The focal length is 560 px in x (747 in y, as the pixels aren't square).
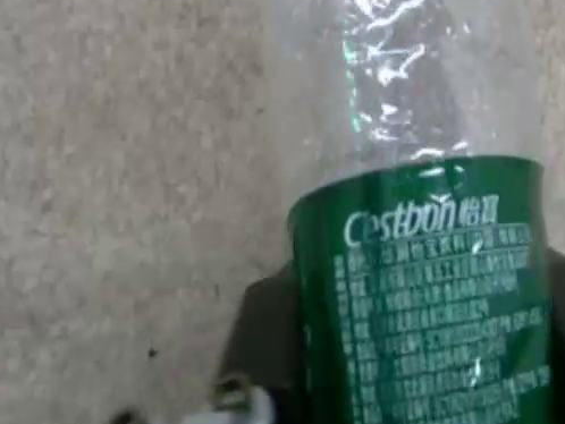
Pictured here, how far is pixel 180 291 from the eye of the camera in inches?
4.95

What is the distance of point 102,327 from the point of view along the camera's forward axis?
12.4cm

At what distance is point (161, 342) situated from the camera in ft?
0.409

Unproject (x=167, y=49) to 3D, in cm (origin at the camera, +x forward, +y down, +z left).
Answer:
(13.2, -2.8, 2.5)

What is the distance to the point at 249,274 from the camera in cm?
12.6

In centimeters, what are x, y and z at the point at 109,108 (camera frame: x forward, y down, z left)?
(12.8, -1.7, 3.7)

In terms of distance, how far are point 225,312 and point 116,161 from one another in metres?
0.034

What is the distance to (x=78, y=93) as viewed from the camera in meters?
0.126

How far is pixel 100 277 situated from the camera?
0.410 ft

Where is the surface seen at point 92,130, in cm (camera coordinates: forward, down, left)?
(12.8, -1.3, 4.0)

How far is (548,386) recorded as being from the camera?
0.281 feet

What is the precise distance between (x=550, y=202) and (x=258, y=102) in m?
0.077

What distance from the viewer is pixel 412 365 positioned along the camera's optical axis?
8.1 centimetres

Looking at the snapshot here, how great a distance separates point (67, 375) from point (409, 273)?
0.249 ft

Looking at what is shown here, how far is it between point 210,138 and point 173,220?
16mm

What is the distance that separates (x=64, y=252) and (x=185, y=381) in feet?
0.105

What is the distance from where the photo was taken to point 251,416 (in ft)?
0.275

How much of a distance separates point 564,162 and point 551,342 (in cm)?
6.2
